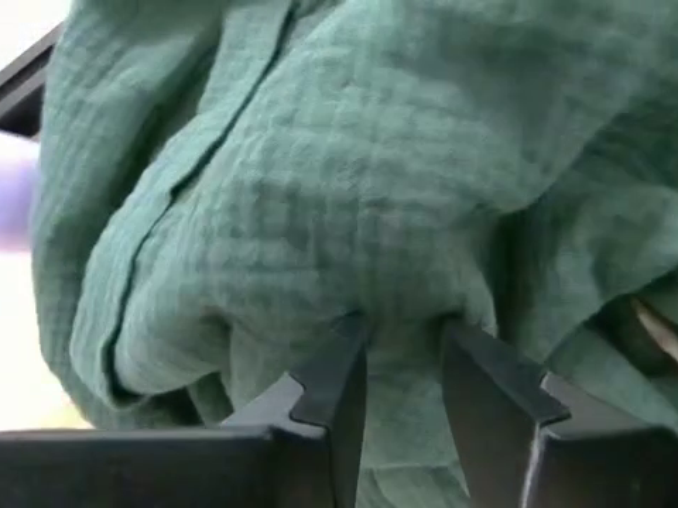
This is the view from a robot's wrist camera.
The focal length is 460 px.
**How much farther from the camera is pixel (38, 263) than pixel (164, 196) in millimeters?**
26

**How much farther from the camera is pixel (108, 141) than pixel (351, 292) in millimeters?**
63

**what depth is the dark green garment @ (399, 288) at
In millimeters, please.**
98

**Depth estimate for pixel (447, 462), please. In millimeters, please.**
113

